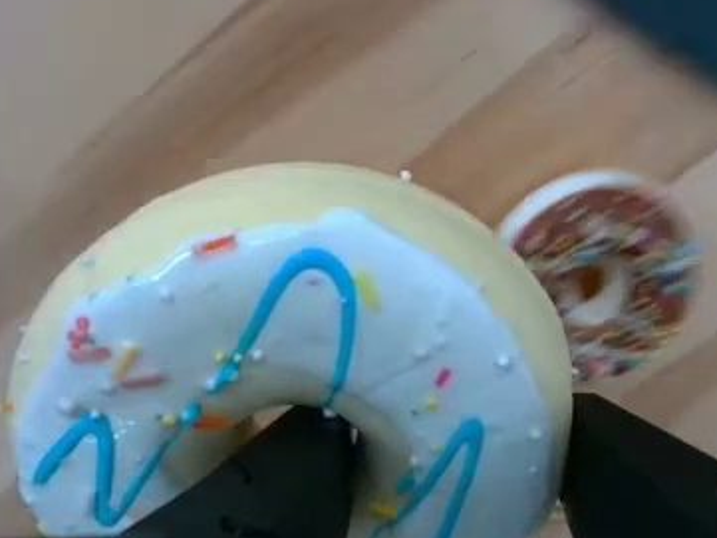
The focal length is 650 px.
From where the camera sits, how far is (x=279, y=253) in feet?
0.241

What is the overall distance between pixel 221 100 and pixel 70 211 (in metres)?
0.040

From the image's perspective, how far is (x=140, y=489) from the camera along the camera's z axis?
84mm

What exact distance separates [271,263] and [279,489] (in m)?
0.025

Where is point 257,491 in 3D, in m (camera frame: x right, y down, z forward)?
(-0.010, 0.023, 0.067)

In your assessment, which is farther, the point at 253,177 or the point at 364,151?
the point at 364,151

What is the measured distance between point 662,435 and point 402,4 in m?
0.092

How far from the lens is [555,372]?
84mm

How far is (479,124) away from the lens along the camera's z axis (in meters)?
0.137

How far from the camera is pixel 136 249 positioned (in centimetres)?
7.7

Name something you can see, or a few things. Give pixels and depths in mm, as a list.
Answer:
- white sprinkled donut (290, 366): 78 mm

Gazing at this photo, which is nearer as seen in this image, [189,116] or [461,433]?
[461,433]

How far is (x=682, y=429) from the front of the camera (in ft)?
0.561

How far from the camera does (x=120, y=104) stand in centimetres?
13.1

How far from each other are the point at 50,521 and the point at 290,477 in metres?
0.038

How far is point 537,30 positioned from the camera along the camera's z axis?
5.14 inches

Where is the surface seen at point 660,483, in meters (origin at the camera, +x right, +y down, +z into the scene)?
(0.033, 0.024, 0.067)
